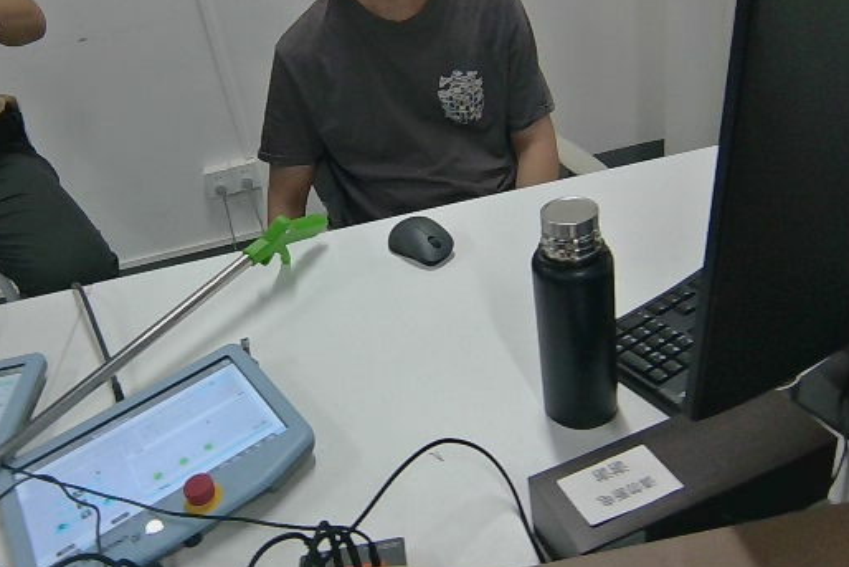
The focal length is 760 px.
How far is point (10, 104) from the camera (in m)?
1.57
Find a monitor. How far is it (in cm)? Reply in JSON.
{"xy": [785, 270], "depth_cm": 49.3}
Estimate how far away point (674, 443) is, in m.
0.61
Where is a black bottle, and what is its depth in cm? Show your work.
Pixel: (572, 260)
Endpoints: (537, 313), (613, 311)
Apparent size = sqrt((613 - 537)**2 + (313 - 311)**2) = 76 px
Actual size ~ 6.5 cm
Distance = focal length * actual size / apparent size = 760 * 6.5 / 76 = 65.0 cm
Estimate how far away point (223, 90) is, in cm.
227.4
